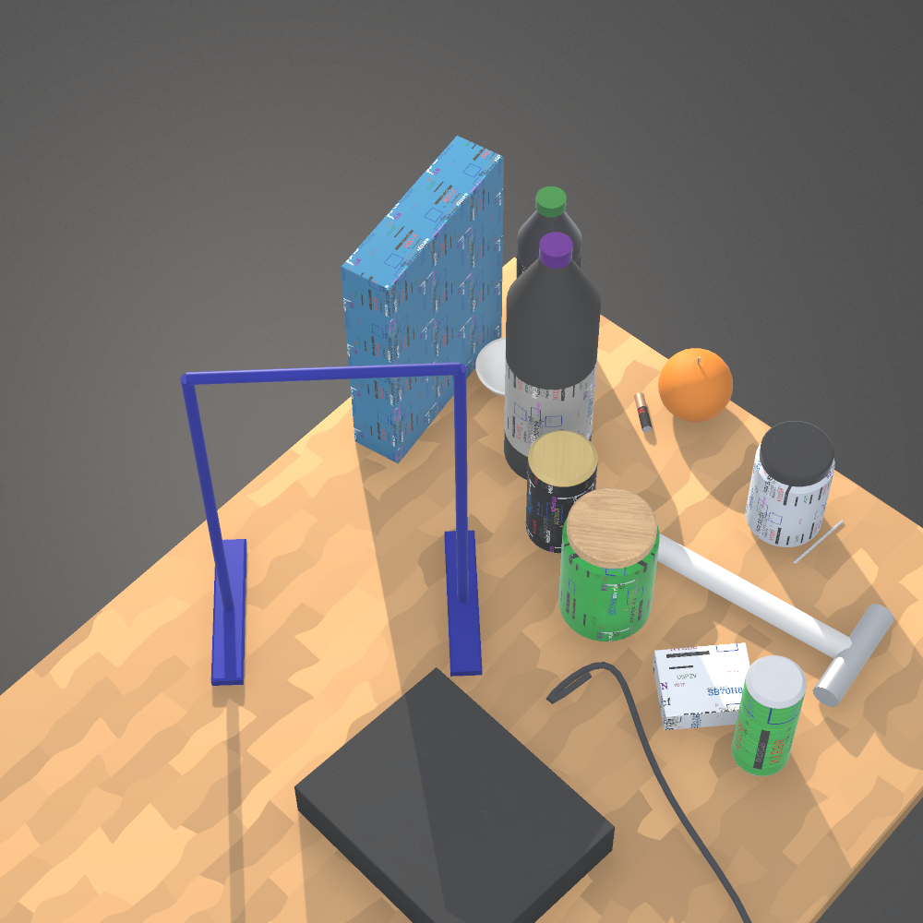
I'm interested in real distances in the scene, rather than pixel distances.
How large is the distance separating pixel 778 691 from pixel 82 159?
2091mm

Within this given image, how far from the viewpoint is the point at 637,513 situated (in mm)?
1908

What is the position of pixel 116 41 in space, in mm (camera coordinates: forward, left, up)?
(3714, 614, 748)

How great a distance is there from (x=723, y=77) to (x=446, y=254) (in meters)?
1.800

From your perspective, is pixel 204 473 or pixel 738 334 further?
pixel 738 334

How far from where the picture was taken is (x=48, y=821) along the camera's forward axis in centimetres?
188.5

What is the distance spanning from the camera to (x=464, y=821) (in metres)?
1.828

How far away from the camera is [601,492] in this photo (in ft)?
6.307

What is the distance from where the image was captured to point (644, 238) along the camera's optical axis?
342.8cm

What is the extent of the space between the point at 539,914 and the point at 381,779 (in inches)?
7.16

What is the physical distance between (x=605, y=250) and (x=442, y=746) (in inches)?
65.88

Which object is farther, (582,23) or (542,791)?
(582,23)

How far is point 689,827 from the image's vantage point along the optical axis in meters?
1.870

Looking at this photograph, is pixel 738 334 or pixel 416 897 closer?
pixel 416 897

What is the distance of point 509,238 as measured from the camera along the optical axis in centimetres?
343.1

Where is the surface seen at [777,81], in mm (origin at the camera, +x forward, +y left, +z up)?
(3642, -552, 663)

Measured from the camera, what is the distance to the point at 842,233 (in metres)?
3.431
